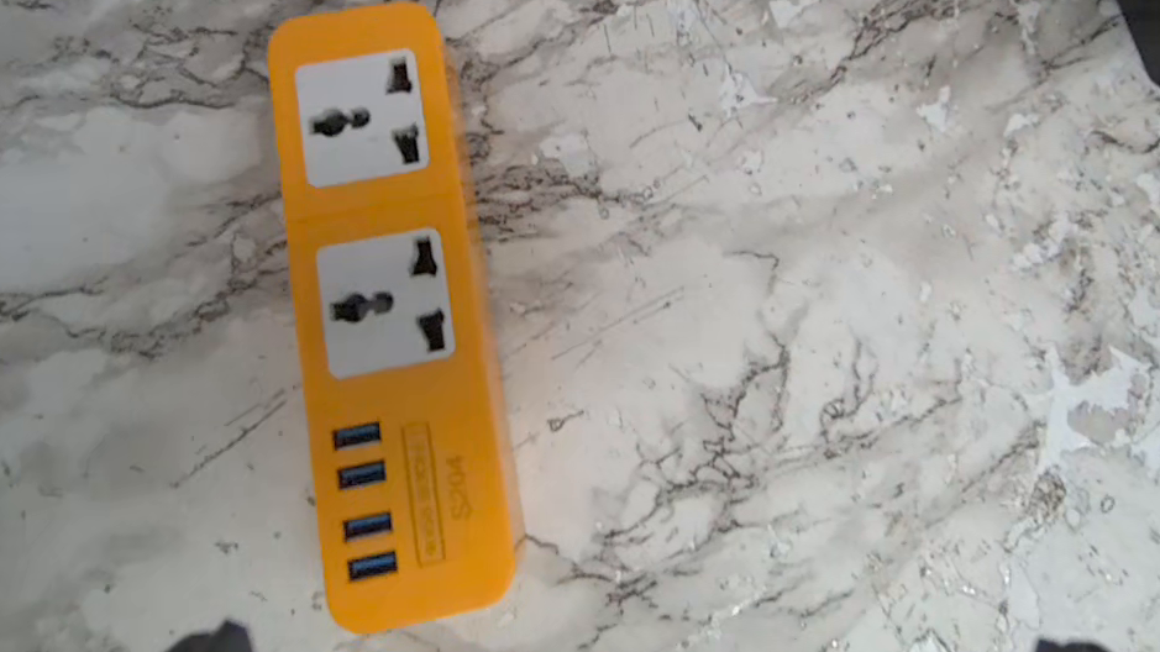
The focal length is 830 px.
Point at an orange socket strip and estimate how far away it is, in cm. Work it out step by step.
Pixel: (414, 468)
Edge pixels: (362, 7), (430, 618)
Span in pixels = √((430 - 362)² + (618 - 7)²) = 615 px
Real span ≈ 15.8 cm
Depth = focal length · real span / span in pixels = 830 · 15.8 / 615 = 21.3 cm
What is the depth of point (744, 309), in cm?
26.5
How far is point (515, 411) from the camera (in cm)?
25.6
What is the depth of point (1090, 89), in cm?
28.6
